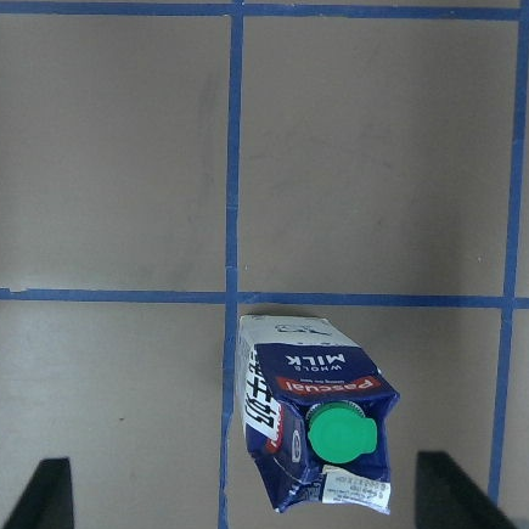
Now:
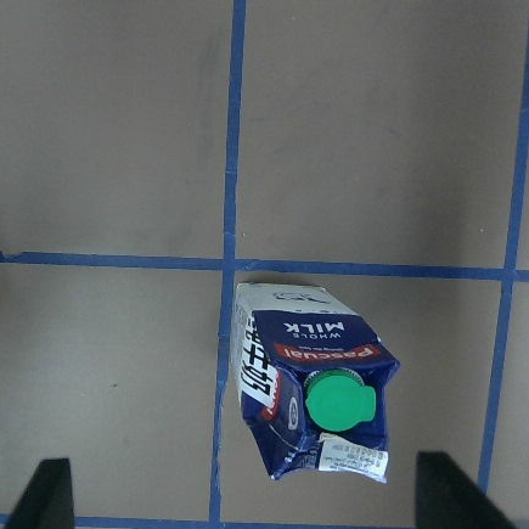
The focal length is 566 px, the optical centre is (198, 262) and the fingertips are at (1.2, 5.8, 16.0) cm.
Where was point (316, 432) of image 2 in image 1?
[319, 465]
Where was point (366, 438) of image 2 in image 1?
[368, 470]
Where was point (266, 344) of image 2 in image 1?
[268, 378]
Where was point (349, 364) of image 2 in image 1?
[350, 396]
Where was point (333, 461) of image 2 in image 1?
[337, 493]
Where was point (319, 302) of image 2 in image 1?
[320, 334]
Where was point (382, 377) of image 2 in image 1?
[382, 409]
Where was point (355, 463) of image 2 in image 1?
[358, 495]
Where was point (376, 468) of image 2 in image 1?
[379, 500]
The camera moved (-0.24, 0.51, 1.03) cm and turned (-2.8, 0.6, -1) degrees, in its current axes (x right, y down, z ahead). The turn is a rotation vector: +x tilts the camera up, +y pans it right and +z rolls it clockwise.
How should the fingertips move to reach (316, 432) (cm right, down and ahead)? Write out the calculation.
Match in image 1: (319, 465)
Lens distortion: small
With the camera's turn undone = (319, 465) rotated by (2.8, -0.6, 1) degrees = (308, 436)
Shift in x = 308 − 316 = -8 px, too small to triangulate
Depth ≈ 29.7 cm
Right of the camera = (x − centre x) × depth / focal length = (316 − 198) × 29.7 / 566 = 6.2 cm
Down from the camera = (y − centre y) × depth / focal length = (432 − 262) × 29.7 / 566 = 8.9 cm
Offset = (right, down, depth) − fingertips = (6.2, 8.9, 29.7) − (1.2, 5.8, 16.0) = (5.0, 3.1, 13.7) cm
Would closing now pinch that exact spot? no
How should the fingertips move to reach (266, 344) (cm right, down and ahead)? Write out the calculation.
Match in image 1: (268, 378)
Lens distortion: small
With the camera's turn undone = (268, 378) rotated by (2.8, -0.6, 1) degrees = (260, 350)
Shift in x = 260 − 266 = -6 px, too small to triangulate
Depth ≈ 31.9 cm
Right of the camera = (x − centre x) × depth / focal length = (266 − 198) × 31.9 / 566 = 3.8 cm
Down from the camera = (y − centre y) × depth / focal length = (344 − 262) × 31.9 / 566 = 4.6 cm
Offset = (right, down, depth) − fingertips = (3.8, 4.6, 31.9) − (1.2, 5.8, 16.0) = (2.6, -1.2, 15.9) cm
Would closing now pinch that exact spot? no
